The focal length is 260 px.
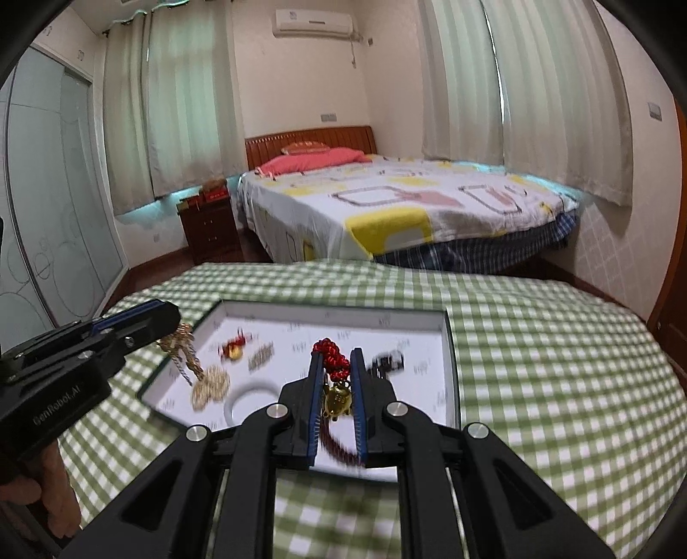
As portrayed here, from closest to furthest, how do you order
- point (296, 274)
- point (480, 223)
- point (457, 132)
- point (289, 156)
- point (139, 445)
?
point (139, 445), point (296, 274), point (480, 223), point (457, 132), point (289, 156)

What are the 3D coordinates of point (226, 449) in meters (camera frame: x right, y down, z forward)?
(-0.033, 0.047, 0.065)

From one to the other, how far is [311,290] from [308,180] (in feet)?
3.420

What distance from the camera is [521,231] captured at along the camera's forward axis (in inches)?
30.56

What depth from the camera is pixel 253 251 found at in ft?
6.756

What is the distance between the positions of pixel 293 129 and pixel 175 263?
67.59 inches

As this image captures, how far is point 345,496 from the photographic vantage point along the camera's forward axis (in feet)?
0.550

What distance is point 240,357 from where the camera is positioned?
12.56 inches

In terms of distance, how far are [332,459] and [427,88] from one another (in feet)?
7.578

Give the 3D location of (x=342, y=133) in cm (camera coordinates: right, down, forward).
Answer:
(8.7, -168.2, 238.5)

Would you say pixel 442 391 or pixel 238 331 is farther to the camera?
pixel 238 331

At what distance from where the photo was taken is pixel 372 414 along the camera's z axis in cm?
7.9

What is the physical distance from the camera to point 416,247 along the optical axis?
1.965 ft

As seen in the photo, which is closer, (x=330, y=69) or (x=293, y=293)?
(x=293, y=293)

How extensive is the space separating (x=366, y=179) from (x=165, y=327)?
107.4 cm

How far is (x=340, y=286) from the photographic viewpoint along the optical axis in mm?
431

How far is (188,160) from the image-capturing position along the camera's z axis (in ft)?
6.091

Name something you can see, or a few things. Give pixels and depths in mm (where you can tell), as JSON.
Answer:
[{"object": "dark bracelet", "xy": [338, 447]}, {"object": "red-corded gold charm", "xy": [337, 397], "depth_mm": 117}, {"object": "pale bangle", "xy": [239, 394]}]
